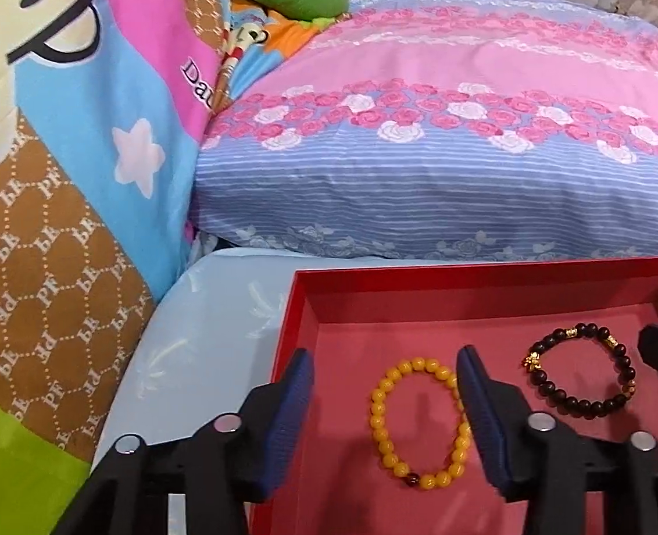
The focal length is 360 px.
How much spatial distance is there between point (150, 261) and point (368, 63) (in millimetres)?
340

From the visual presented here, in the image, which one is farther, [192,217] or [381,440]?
[192,217]

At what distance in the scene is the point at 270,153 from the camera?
0.288 meters

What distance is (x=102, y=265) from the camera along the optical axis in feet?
0.664

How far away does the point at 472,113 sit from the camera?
0.281m

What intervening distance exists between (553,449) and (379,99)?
0.329m

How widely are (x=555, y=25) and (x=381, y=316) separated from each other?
73.7 centimetres

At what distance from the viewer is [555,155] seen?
22.7cm

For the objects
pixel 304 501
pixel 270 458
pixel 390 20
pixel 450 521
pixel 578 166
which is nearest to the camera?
pixel 270 458

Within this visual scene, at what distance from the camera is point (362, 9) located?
64.9 centimetres

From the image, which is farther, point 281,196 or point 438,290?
point 281,196

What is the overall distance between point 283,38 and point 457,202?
0.416 m

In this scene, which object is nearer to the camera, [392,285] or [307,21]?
[392,285]

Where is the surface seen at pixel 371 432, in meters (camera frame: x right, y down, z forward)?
(0.019, 0.083, 0.166)

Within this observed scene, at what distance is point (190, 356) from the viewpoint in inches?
8.59

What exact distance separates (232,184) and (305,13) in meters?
0.468

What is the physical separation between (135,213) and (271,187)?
0.114 meters

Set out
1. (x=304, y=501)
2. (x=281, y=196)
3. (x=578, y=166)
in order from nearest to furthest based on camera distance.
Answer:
1. (x=304, y=501)
2. (x=578, y=166)
3. (x=281, y=196)

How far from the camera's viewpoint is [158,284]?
0.864 ft

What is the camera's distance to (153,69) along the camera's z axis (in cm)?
25.0

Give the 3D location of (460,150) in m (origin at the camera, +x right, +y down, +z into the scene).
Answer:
(0.097, -0.089, 0.246)

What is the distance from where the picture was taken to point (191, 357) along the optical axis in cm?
21.8

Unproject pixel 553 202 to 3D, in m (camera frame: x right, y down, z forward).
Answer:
(0.165, -0.049, 0.225)
